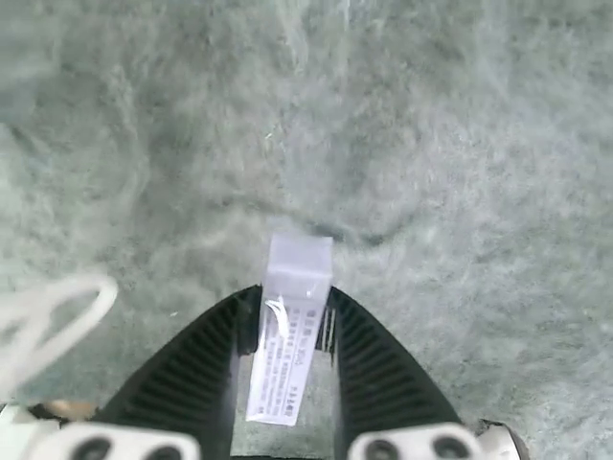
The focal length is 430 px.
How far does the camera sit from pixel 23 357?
0.228 meters

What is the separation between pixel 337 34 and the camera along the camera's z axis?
6.10 inches

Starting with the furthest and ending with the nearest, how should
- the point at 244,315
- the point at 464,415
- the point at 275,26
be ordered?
the point at 464,415 > the point at 275,26 > the point at 244,315

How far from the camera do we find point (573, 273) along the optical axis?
209 millimetres

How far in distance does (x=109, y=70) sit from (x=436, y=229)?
0.483ft

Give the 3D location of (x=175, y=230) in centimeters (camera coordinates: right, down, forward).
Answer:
(-6.2, 0.0, 19.3)

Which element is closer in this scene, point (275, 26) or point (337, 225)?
point (275, 26)

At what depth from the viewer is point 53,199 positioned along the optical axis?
0.185 meters

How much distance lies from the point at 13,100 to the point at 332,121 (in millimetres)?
122

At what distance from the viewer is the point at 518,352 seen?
9.12 inches

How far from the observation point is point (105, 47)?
156 mm

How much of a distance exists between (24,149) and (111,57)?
0.180 ft

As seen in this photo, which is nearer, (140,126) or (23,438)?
(140,126)

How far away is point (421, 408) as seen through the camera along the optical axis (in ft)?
0.282

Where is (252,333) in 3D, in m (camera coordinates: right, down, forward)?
(-0.018, 0.030, 0.123)

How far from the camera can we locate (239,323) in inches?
4.58

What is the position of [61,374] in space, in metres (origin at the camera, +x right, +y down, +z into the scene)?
(-0.137, 0.078, 0.235)

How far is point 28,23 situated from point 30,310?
0.134 meters

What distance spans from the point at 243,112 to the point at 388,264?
95mm

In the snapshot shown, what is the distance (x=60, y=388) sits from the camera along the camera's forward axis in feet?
0.787

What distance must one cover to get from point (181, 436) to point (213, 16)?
0.441 ft

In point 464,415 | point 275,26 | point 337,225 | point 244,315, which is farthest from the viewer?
point 464,415

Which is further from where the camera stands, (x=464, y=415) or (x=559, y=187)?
(x=464, y=415)
